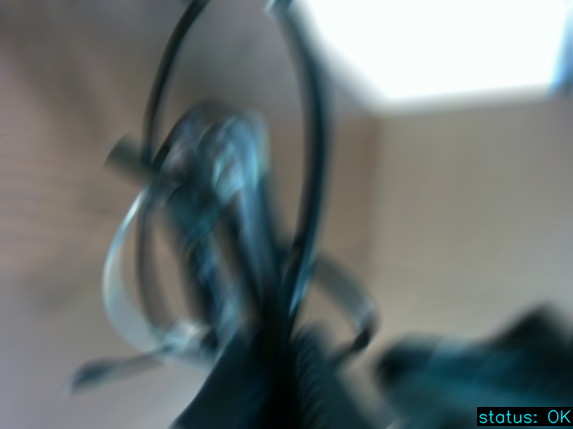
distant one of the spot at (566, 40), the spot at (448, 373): spot at (566, 40)
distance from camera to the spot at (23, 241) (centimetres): 28
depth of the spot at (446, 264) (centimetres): 87
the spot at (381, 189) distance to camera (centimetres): 95
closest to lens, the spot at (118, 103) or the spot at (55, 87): spot at (55, 87)
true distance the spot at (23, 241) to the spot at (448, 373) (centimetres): 30
